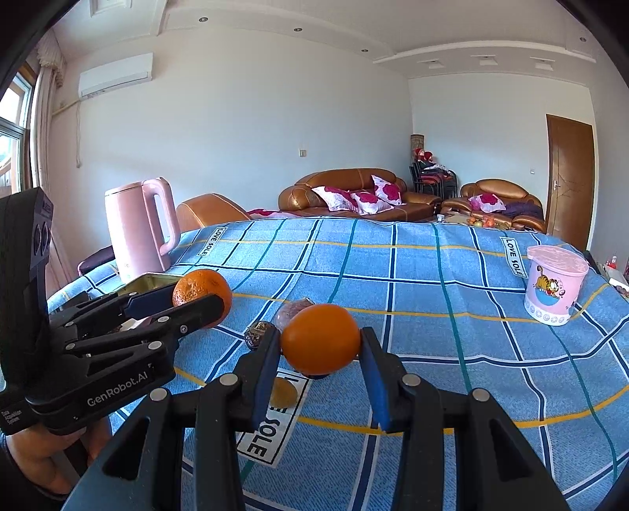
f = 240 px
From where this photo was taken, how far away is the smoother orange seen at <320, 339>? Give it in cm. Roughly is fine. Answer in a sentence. It's roughly 11 centimetres from the lens.
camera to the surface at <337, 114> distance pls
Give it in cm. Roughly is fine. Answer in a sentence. Its depth is about 280 centimetres.
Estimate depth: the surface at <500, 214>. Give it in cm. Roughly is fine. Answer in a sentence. The surface at <500, 214> sits about 235 centimetres away.
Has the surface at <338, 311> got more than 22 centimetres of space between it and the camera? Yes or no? no
